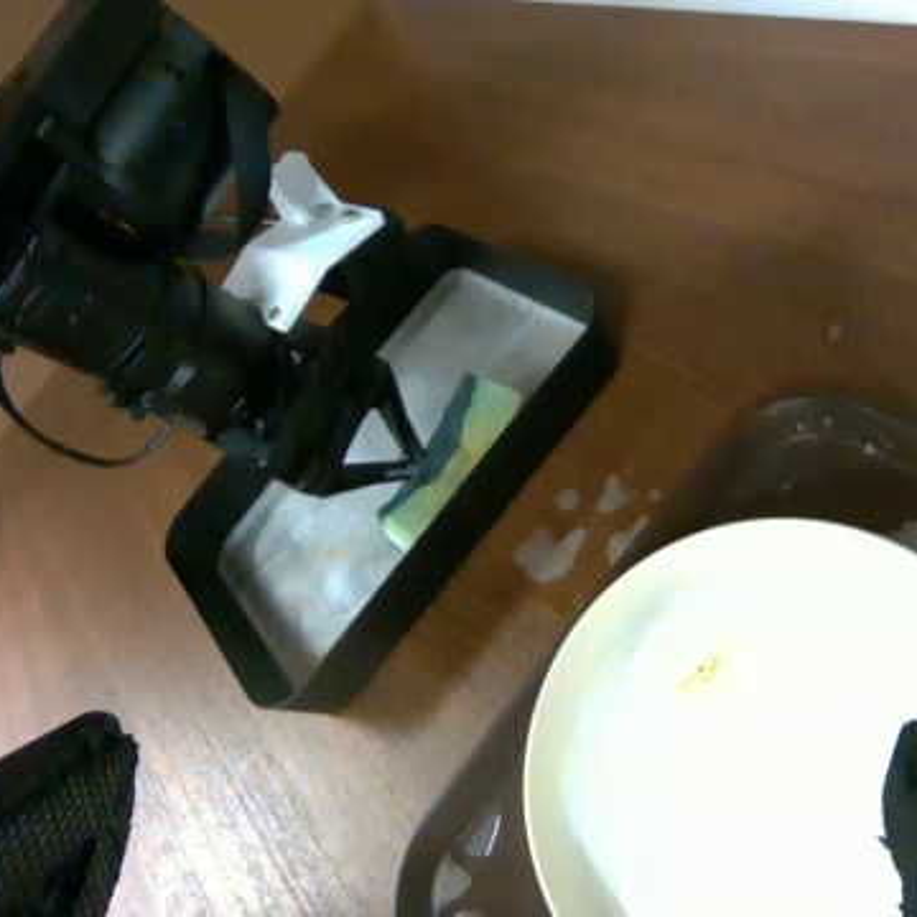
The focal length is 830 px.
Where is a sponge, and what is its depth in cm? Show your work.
Location: (487, 403)
Edge pixels: (393, 540), (496, 386)
Apparent size = sqrt((496 - 393)^2 + (540 - 386)^2) = 185 px
Actual size ≈ 10.6 cm
Depth = focal length * actual size / apparent size = 830 * 10.6 / 185 = 47.6 cm
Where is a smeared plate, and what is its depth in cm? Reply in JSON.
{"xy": [785, 638], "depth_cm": 32.2}
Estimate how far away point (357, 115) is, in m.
0.77
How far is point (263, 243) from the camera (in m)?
0.36
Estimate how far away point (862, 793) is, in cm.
28.3
